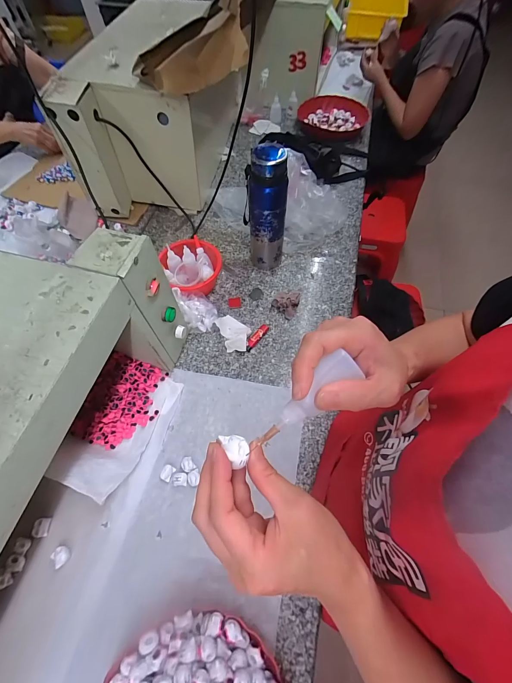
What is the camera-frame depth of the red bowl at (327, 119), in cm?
104.4
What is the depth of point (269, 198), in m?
0.620
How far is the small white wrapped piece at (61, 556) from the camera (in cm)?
45.1
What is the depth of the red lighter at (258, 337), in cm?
66.0
